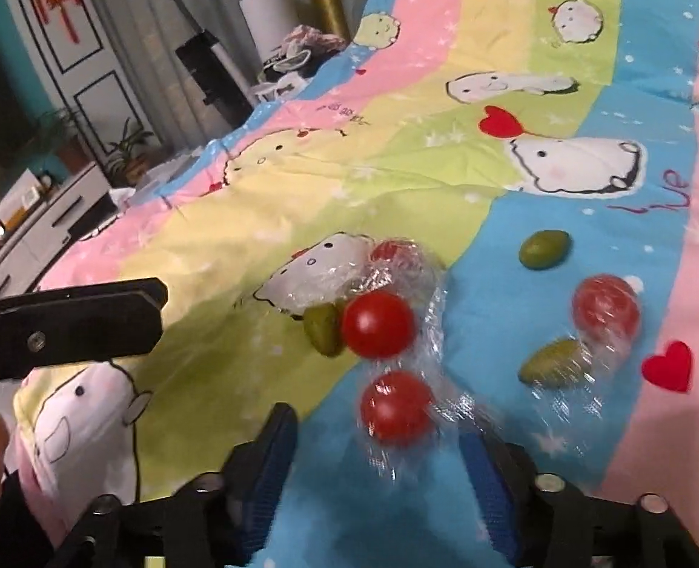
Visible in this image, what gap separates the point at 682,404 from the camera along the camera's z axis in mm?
103

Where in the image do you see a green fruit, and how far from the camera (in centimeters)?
[324, 329], 18.1 centimeters

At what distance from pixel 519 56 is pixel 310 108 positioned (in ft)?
1.03

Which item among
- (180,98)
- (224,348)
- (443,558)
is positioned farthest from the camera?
(180,98)

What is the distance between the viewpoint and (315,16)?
1060 mm

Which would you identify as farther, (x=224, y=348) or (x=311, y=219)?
(x=311, y=219)

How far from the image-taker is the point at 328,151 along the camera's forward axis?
0.31 metres

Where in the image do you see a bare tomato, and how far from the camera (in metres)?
[379, 324], 0.160 metres

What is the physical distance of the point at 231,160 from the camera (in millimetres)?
420

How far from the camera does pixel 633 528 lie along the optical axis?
0.05 metres

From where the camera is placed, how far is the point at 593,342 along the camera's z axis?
12.6 centimetres

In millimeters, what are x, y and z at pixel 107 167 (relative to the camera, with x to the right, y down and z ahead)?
(-1513, -752, 1903)

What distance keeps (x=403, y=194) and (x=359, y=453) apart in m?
0.18

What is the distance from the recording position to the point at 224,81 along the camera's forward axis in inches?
47.41

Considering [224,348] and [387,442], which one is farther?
[224,348]

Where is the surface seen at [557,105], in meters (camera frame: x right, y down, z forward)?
(0.208, -0.190, 0.310)

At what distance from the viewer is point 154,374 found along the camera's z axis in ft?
0.65

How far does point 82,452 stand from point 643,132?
512 mm

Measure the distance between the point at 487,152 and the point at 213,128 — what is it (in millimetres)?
1810
